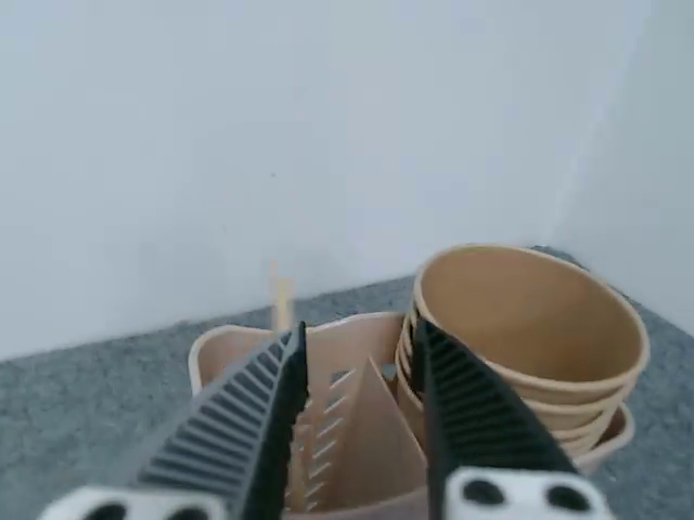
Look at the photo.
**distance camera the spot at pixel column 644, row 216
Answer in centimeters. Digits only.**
53.9

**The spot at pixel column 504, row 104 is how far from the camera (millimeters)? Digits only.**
493

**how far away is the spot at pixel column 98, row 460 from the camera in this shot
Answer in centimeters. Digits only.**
29.8

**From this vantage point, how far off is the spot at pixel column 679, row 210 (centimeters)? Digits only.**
51.0

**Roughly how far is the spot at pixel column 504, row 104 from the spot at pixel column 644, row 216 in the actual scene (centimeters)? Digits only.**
20.5

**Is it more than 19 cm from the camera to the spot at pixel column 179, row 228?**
Yes

